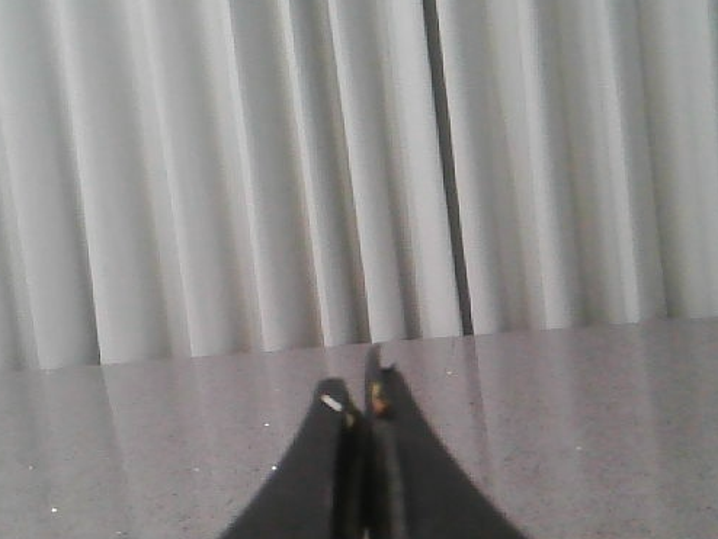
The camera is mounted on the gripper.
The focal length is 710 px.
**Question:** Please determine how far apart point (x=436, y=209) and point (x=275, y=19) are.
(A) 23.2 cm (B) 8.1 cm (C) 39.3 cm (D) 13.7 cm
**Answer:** C

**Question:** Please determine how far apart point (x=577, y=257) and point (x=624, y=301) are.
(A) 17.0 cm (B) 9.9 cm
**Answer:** B

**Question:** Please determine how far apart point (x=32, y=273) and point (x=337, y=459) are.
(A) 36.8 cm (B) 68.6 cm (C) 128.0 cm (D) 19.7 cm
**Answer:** C

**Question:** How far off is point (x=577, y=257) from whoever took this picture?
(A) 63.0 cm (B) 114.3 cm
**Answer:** B

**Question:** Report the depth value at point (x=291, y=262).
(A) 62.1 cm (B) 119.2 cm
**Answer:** B

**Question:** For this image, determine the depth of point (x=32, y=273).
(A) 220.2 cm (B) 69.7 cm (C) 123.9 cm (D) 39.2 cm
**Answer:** C

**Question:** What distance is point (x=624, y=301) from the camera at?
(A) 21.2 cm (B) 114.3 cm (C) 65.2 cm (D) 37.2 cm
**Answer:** B

